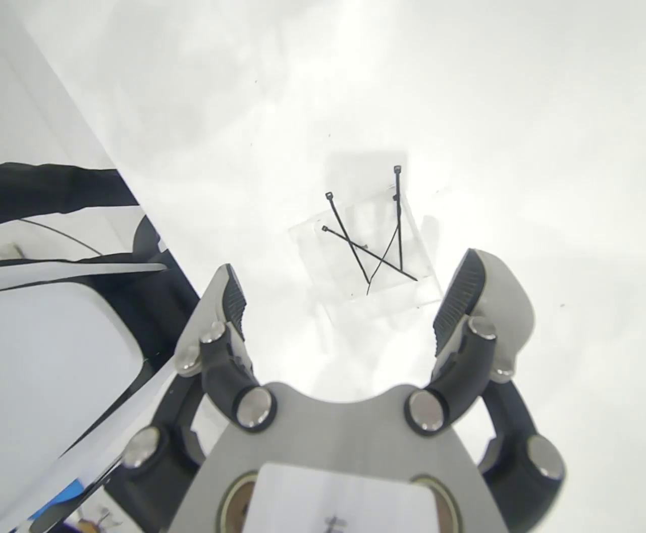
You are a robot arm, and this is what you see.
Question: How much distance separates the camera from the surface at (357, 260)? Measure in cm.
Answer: 21.0 cm

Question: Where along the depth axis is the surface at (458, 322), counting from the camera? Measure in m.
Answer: 0.081 m

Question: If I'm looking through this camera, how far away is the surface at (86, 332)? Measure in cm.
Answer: 23.5 cm

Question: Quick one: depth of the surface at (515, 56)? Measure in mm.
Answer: 150 mm

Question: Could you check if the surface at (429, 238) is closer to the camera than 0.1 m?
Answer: No

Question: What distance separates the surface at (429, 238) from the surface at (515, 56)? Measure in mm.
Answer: 132 mm

